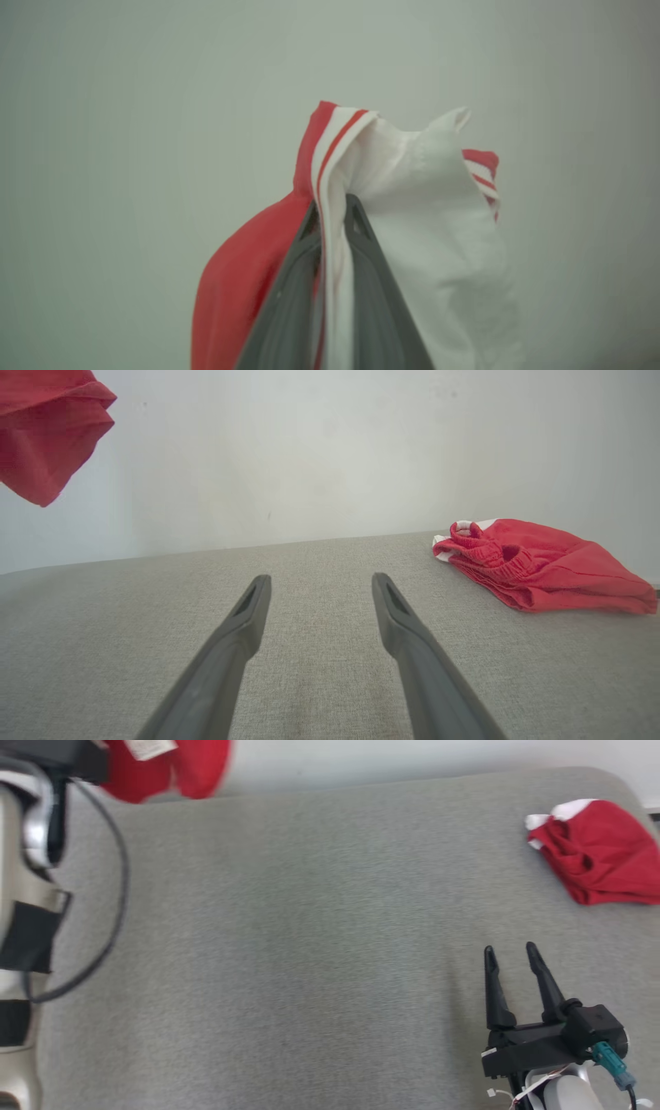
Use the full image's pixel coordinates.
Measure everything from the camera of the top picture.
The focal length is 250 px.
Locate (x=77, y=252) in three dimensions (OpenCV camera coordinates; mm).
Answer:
(-375, 85, 356)

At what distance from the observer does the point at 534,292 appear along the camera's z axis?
482 millimetres

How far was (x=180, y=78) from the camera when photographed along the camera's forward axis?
391 millimetres

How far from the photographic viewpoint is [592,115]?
498 mm

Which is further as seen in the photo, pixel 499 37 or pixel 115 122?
pixel 499 37

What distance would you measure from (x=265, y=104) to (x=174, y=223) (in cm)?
23.6

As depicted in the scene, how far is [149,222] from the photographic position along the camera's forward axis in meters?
0.375

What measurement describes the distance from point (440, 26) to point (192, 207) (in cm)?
53.2

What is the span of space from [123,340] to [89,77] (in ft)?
1.331

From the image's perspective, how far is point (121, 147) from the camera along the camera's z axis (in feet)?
1.225

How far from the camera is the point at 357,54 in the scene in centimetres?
43.3

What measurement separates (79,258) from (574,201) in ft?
2.968

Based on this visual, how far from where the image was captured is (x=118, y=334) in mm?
359

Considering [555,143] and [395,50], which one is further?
[555,143]

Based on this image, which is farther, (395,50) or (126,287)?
(395,50)

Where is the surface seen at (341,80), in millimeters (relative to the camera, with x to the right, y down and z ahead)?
(20, -199, 430)

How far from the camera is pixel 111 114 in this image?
14.67 inches

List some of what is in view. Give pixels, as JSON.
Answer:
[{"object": "garment", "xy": [422, 205]}]
